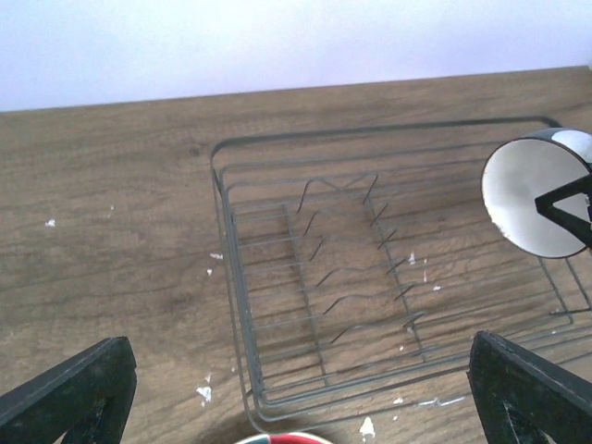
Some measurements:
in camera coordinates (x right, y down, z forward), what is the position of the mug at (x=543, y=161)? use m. (0.213, -0.056, 0.313)
